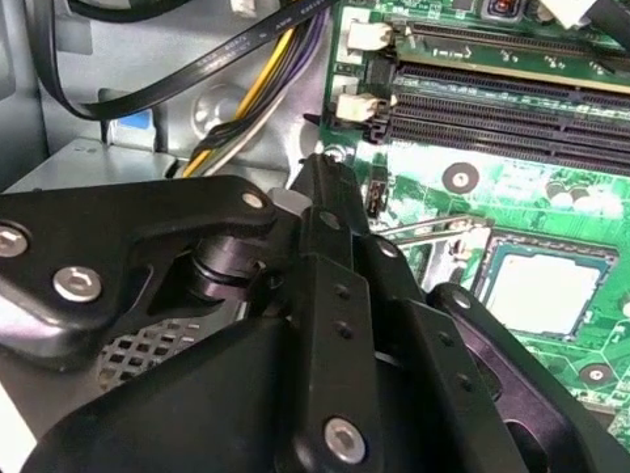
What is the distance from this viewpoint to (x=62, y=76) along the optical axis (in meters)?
0.184

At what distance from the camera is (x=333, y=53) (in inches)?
6.29

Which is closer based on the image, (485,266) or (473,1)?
(473,1)

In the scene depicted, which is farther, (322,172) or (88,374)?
(322,172)

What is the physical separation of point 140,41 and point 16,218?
122 millimetres

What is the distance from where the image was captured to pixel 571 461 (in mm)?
91

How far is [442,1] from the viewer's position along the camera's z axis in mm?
149

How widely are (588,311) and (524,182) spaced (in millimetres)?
61

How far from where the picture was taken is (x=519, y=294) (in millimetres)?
193

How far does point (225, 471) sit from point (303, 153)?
0.142m

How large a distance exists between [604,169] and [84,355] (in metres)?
0.159

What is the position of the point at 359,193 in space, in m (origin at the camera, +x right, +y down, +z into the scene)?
(0.013, -0.013, 0.153)

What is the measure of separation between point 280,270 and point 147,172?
9.2 centimetres

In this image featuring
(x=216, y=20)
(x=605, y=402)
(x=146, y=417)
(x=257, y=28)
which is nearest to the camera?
(x=146, y=417)

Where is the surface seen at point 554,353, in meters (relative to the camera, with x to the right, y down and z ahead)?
(0.096, 0.047, 0.214)

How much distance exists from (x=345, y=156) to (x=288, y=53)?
0.041 metres

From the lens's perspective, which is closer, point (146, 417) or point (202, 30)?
point (146, 417)

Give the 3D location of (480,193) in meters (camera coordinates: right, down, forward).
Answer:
(0.056, -0.015, 0.180)

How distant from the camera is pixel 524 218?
0.183 meters

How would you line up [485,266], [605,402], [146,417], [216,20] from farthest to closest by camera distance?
[605,402] > [485,266] > [216,20] > [146,417]

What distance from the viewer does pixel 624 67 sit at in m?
0.134

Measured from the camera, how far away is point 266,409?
0.071 meters

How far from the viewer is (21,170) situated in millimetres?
192
